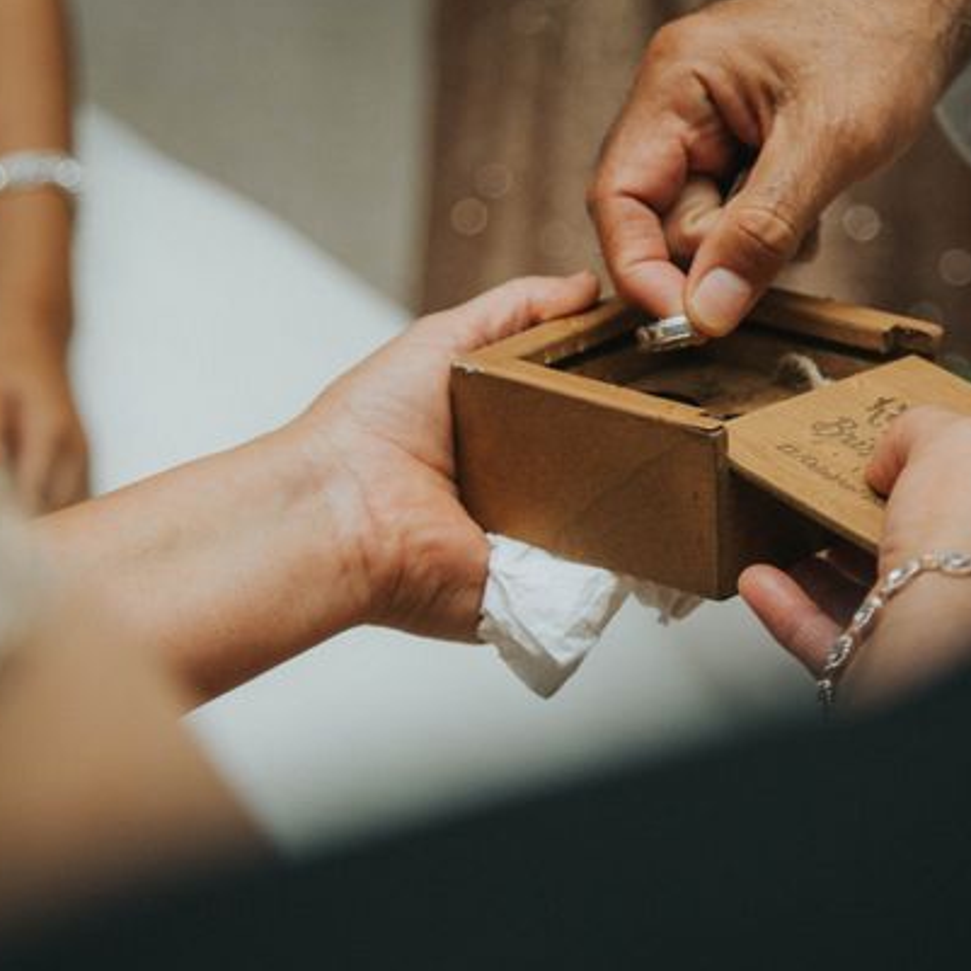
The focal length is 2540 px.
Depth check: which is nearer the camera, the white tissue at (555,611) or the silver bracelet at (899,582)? the silver bracelet
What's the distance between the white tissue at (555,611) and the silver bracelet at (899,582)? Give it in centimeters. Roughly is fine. 17 cm
